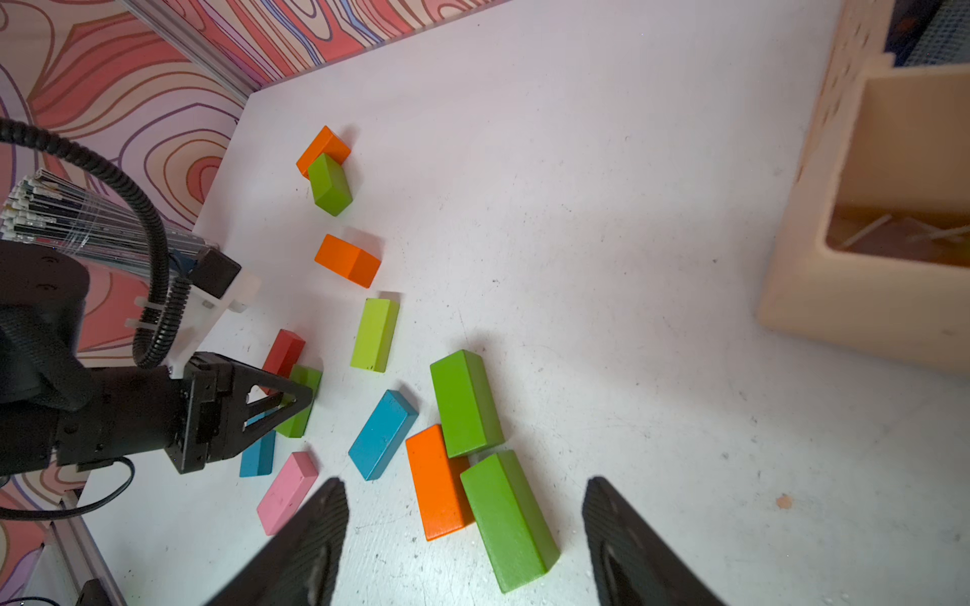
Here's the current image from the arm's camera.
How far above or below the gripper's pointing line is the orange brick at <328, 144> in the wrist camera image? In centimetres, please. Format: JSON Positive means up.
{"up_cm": 6.5}
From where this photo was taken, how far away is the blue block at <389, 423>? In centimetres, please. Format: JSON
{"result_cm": 26.7}
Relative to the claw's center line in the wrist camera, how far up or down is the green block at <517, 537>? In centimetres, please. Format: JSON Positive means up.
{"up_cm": -10.4}
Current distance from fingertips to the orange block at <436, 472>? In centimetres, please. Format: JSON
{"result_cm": 13.6}
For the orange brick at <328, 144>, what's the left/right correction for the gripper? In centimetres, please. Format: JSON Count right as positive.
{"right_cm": -17.1}
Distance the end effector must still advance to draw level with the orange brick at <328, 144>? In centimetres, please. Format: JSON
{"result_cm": 37.7}
